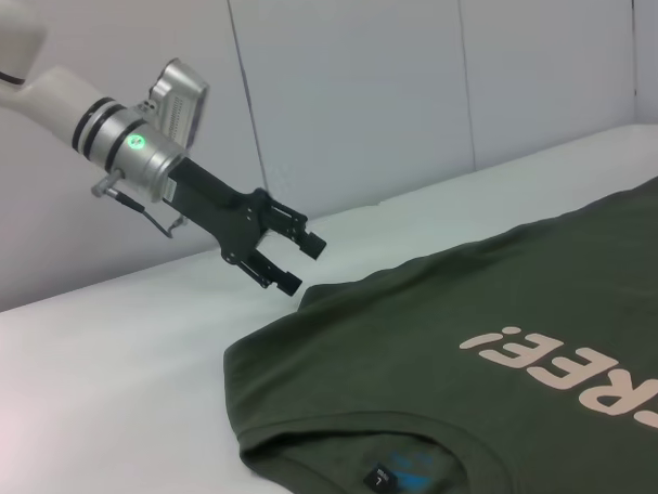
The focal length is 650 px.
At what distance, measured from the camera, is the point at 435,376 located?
44.1cm

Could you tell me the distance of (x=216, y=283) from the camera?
751 mm

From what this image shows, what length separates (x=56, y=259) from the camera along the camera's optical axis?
33.20 inches

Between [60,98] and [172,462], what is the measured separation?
12.64 inches

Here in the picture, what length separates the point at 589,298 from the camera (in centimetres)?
52.1

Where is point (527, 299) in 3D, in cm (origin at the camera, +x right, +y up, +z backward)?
(16.3, -4.3, -54.0)

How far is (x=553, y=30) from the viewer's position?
115.5 cm

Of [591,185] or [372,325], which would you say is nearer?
[372,325]

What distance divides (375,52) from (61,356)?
642 mm

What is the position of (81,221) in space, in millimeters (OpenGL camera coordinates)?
(-316, 32, -850)

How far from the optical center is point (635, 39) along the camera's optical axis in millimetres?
1231

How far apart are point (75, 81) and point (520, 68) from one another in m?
0.806

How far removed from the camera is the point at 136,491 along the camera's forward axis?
0.382m

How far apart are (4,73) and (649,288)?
54.1cm

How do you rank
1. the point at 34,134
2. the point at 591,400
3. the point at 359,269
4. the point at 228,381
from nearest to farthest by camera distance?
the point at 591,400
the point at 228,381
the point at 359,269
the point at 34,134

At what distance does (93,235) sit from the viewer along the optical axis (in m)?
0.859

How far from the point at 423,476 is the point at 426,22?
846mm

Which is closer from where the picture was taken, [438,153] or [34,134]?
[34,134]

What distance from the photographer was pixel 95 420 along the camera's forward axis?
477mm

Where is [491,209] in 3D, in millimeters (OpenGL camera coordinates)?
(211, 49, -854)

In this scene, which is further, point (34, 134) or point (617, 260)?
point (34, 134)

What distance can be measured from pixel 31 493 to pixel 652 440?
1.157 ft

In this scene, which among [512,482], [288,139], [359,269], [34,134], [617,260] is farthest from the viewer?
[288,139]
